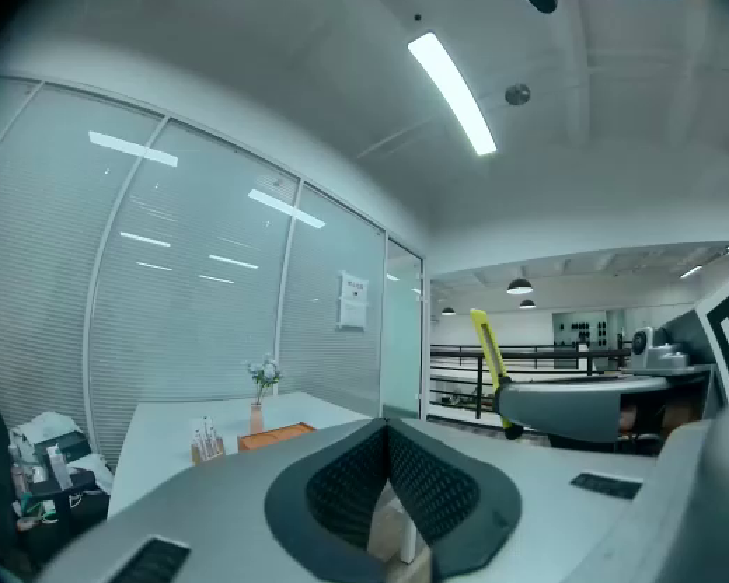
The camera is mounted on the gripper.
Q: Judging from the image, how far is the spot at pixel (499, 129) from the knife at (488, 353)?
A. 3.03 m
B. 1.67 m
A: A.
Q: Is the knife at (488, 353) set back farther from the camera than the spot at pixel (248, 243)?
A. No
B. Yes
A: A.
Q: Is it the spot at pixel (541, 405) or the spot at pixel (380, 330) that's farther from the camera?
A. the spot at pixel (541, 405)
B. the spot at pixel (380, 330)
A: B.
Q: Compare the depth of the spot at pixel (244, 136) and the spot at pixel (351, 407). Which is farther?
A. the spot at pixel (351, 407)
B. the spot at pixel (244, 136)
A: A.
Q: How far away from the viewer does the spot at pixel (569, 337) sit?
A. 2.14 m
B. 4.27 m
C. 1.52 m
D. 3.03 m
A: D.
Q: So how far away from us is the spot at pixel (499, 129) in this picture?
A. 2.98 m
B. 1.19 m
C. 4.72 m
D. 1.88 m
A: D.
